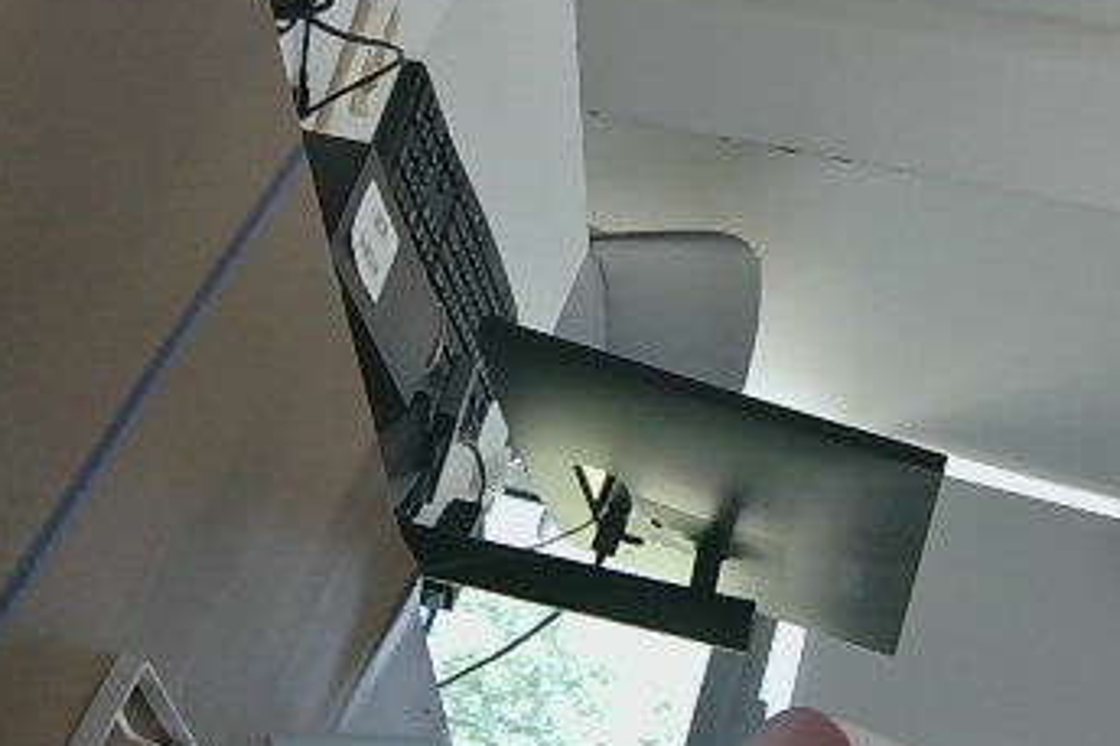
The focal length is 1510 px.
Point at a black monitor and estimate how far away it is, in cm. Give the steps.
Pixel: (773, 503)
Edge pixels: (509, 430), (920, 556)
Span in pixels = sqrt((920 - 509)^2 + (556 - 430)^2) = 430 px
Real span: about 31.5 cm
Distance from the camera = focal length * real span / span in pixels = 1510 * 31.5 / 430 = 110.6 cm
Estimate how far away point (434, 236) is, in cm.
124.3
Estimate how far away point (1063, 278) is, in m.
2.381
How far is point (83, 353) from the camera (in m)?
0.617
